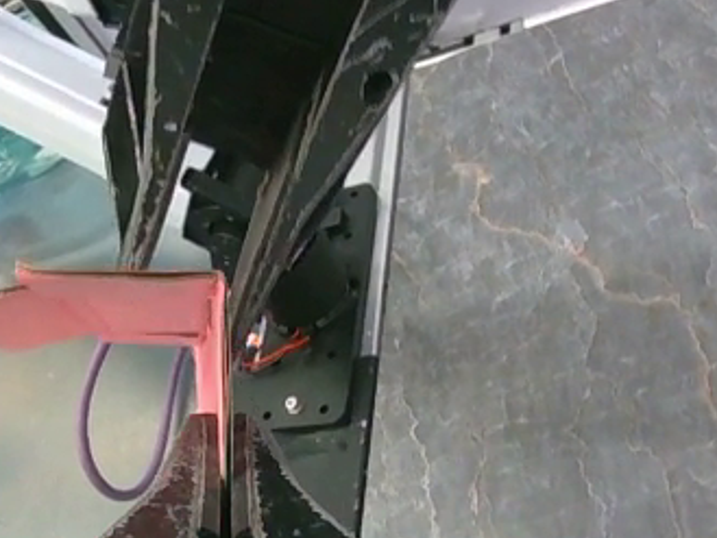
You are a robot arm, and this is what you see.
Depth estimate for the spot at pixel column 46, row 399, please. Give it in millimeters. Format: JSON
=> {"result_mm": 647}
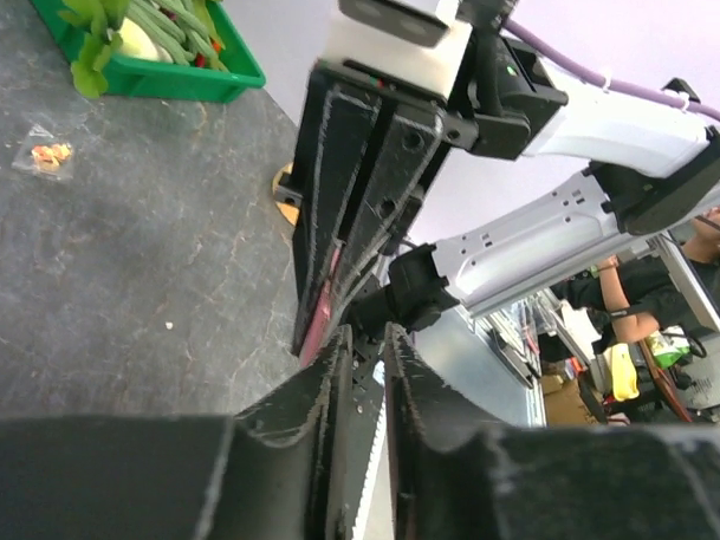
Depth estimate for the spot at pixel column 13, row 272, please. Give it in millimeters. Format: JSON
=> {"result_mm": 339}
